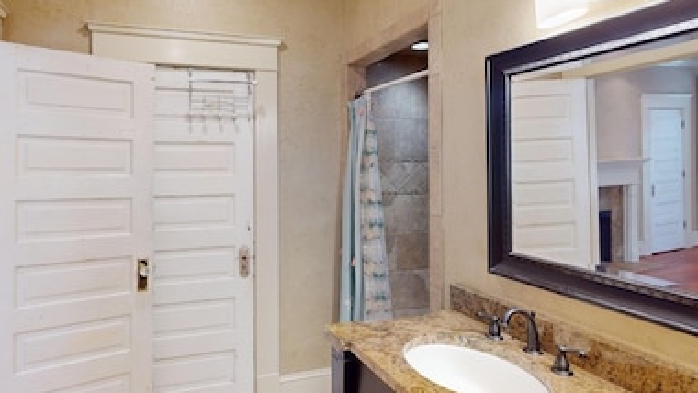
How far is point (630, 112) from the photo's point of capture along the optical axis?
50.7 inches

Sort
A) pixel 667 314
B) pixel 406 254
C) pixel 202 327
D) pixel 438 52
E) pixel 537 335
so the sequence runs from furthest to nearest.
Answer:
pixel 406 254 → pixel 202 327 → pixel 438 52 → pixel 537 335 → pixel 667 314

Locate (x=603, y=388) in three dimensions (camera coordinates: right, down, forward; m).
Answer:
(0.62, 0.47, 1.24)

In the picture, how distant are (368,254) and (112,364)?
4.74ft

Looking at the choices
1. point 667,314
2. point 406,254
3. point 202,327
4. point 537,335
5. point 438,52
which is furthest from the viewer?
point 406,254

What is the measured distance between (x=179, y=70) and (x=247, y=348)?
5.40 ft

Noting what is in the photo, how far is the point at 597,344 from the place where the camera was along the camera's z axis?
1314 millimetres

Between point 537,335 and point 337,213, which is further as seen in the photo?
point 337,213

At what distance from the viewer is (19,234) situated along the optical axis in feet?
5.90

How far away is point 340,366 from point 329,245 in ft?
4.32

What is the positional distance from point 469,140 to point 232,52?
1451mm

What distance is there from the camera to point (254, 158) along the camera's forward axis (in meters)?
2.55

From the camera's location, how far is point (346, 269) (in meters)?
2.64

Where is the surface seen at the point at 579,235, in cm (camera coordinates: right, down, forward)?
(66, 11, 143)

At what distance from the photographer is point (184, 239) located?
2.41 meters

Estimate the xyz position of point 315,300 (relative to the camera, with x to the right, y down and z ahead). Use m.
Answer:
(-0.24, 0.63, 2.79)

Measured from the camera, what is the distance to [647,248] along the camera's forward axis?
1.27 metres

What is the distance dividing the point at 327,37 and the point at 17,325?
7.35 ft

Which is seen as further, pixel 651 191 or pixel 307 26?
pixel 307 26

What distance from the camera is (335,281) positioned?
284cm

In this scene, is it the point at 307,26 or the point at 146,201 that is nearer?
the point at 146,201

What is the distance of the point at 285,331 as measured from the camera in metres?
2.72

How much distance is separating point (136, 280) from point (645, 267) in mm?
2048
